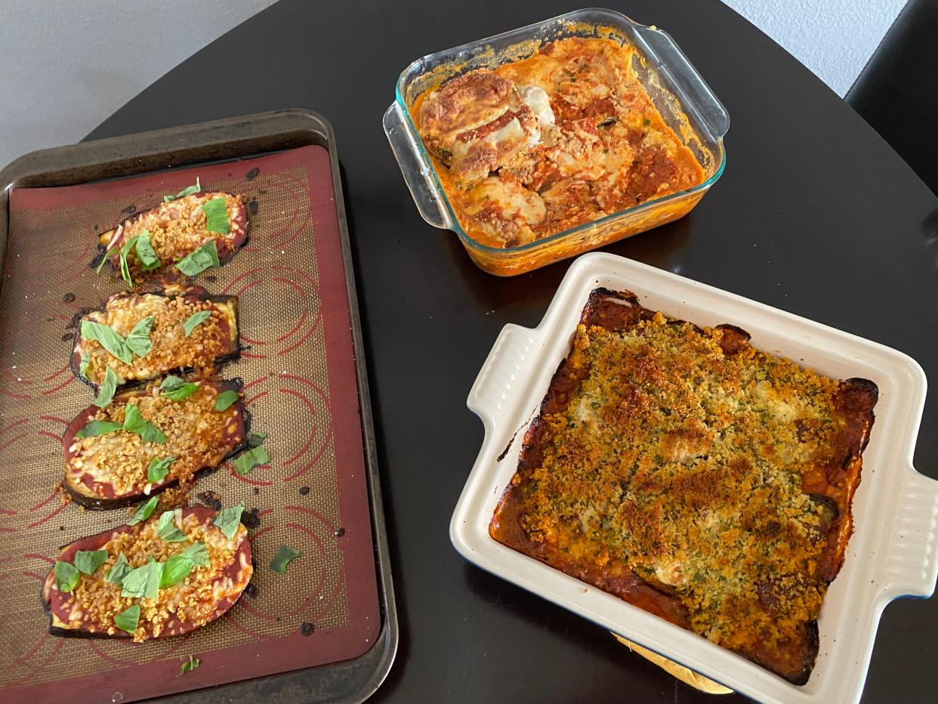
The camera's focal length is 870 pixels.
Input: What is the longest dimension of the clear glass baking dish @ [523, 42], in millimeters?
Output: Around 254 millimeters, longest side.
Input: I'm curious how wide the baked eggplant slice @ [150, 576] is. Give it in millimeters.
Output: Around 76 millimeters, I'd say.
Input: Before I do anything, I need to know how wide the clear glass baking dish @ [523, 42] is. Give it in millimeters.
Output: Roughly 178 millimeters.
Input: Test: the browned breadcrumb crust @ [691, 483] width greater than 400 millimeters? Write 1 for yes and 0 for no.
Output: 0
Input: Where along the depth axis is the baked eggplant slice @ [150, 576], counting from the camera, in millimeters?
Output: I'd estimate 570 millimeters.
